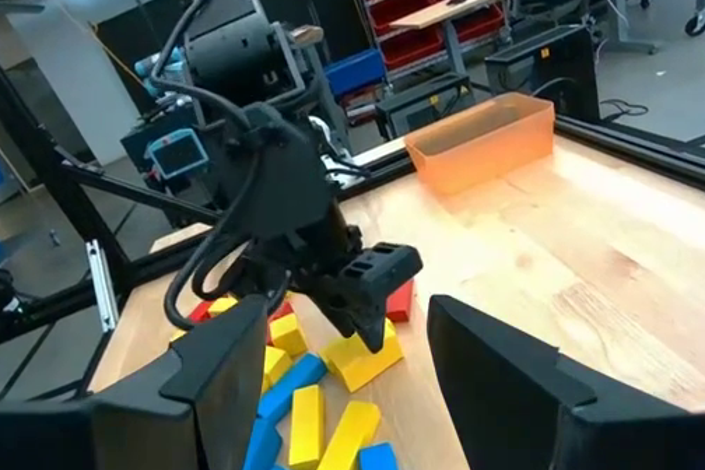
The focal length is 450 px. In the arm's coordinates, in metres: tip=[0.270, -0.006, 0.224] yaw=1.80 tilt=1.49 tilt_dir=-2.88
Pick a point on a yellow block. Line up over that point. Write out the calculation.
Yellow block: at (354, 432)
Spot straight below the gripper: below the image
Error right in the image ~ -0.072 m
Error up in the image ~ 0.158 m
Image right, in the arm's axes = (cos(yaw), sin(yaw)) = (cos(1.80), sin(1.80)) = (-0.227, 0.974)
Image up, in the arm's axes = (-sin(yaw), cos(yaw)) = (-0.974, -0.227)
Move = error right * image right + error up * image up = -0.072 * (-0.227, 0.974) + 0.158 * (-0.974, -0.227) = (-0.138, -0.106) m
Goal = tip + move = (0.270, -0.006) + (-0.138, -0.106) = (0.132, -0.112) m
Length of the move = sqrt((-0.138)**2 + (-0.106)**2) = 0.174 m
Lined up already (within 0.02 m)? 0.174 >= 0.02, so no
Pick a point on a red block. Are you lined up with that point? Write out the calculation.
Red block: at (404, 301)
Spot straight below the gripper: below the image
Error right in the image ~ -0.002 m
Error up in the image ~ 0.292 m
Image right, in the arm's axes = (cos(yaw), sin(yaw)) = (cos(1.80), sin(1.80)) = (-0.227, 0.974)
Image up, in the arm's axes = (-sin(yaw), cos(yaw)) = (-0.974, -0.227)
Move = error right * image right + error up * image up = -0.002 * (-0.227, 0.974) + 0.292 * (-0.974, -0.227) = (-0.284, -0.068) m
Goal = tip + move = (0.270, -0.006) + (-0.284, -0.068) = (-0.014, -0.074) m
Length of the move = sqrt((-0.284)**2 + (-0.068)**2) = 0.292 m
Lined up (within 0.02 m)? 0.292 >= 0.02, so no
